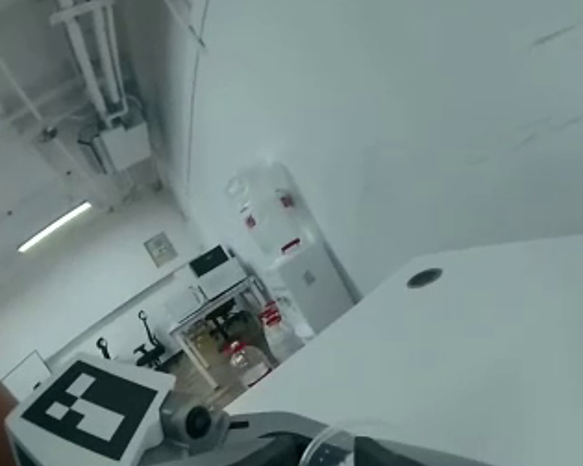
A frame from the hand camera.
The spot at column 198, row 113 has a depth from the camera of 2.0 metres.
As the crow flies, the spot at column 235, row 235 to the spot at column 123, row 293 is 3.4 metres.
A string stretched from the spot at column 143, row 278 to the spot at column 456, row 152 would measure 5.5 metres.
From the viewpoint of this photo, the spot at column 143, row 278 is 5.0 metres away.
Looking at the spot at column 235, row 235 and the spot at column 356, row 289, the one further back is the spot at column 235, row 235.
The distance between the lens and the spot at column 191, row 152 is 2.7 metres.
